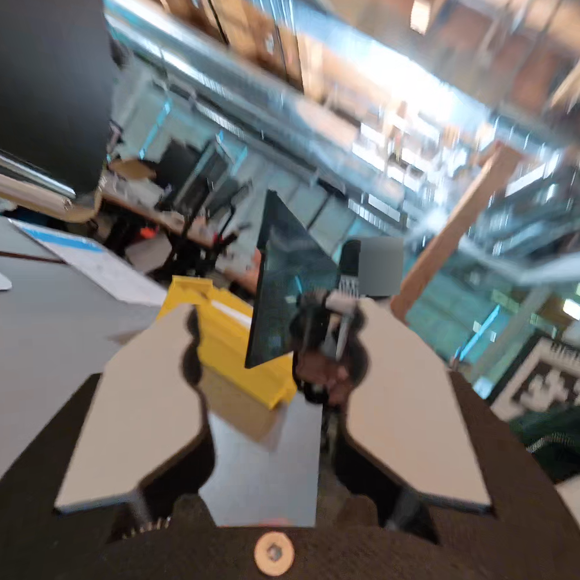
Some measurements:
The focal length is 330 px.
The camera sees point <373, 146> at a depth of 4.885 m.
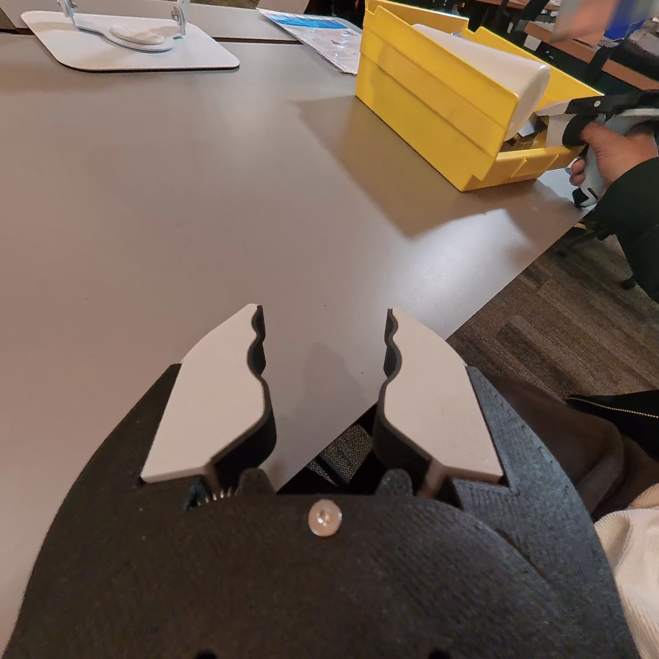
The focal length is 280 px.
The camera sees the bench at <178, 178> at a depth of 0.255 m.
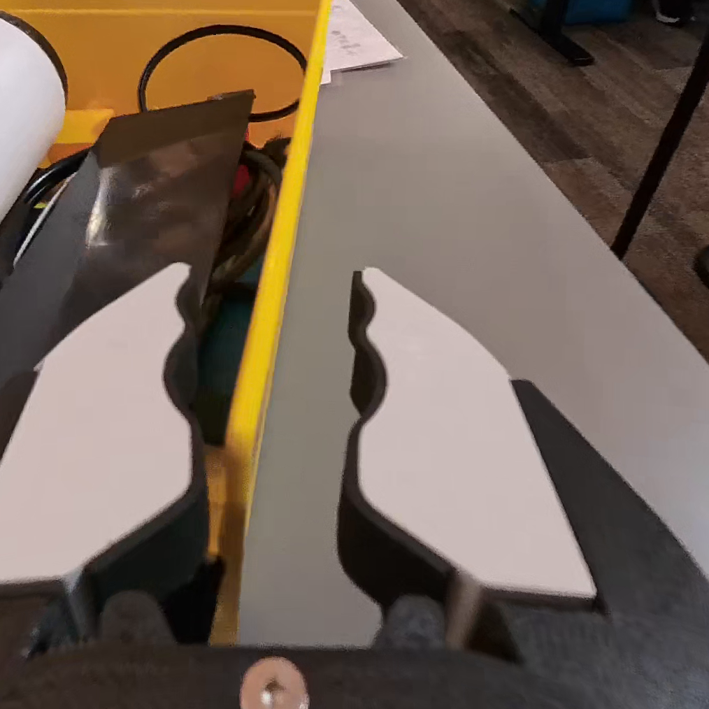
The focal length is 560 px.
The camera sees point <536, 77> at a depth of 2.031 m.
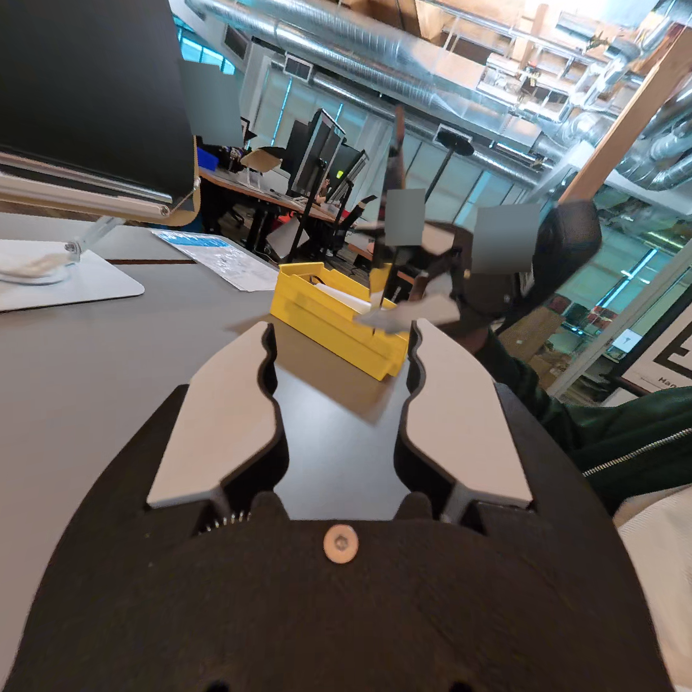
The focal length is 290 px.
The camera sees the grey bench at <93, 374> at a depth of 0.295 m.
